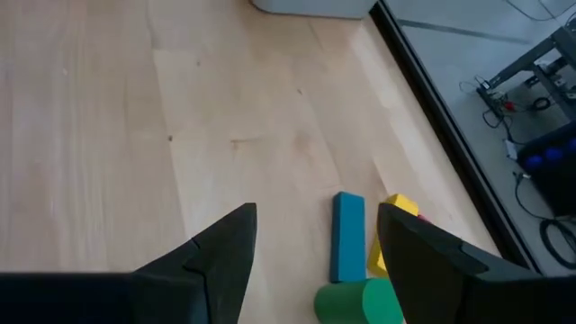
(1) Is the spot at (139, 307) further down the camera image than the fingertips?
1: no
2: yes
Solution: 2
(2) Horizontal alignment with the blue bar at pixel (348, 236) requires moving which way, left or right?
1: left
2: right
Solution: 2
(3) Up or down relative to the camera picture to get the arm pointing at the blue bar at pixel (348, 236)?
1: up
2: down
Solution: 2
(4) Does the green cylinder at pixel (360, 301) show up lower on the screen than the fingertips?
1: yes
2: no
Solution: 1
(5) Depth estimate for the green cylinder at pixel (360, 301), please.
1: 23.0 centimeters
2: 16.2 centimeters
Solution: 2
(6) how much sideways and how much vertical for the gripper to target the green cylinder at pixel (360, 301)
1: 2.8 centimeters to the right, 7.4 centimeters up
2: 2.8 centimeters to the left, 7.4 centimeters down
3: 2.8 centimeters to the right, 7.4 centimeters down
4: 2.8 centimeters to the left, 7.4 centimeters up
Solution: 3
